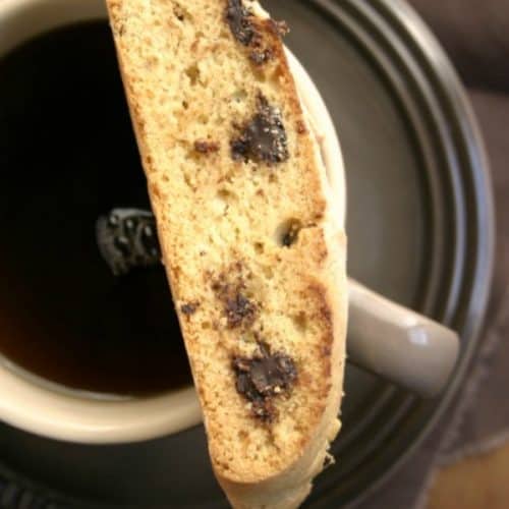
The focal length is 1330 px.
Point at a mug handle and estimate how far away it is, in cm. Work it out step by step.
Pixel: (399, 342)
Opposite edges: (349, 307), (448, 378)
Size in the image = √((448 - 349)² + (378 - 307)²) = 122 px
True size ≈ 2.6 cm
Distance from the camera = focal length · true size / size in the image = 1330 · 2.6 / 122 = 28.3 cm
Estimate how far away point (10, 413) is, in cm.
30.5
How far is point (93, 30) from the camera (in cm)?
32.6
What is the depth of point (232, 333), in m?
0.269
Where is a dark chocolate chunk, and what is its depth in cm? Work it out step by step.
Pixel: (264, 380)
Opposite edges: (258, 417), (267, 345)
Size in the image = √((267 - 258)² + (417 - 345)²) = 73 px
True size ≈ 1.5 cm
Distance from the camera = focal length · true size / size in the image = 1330 · 1.5 / 73 = 27.3 cm
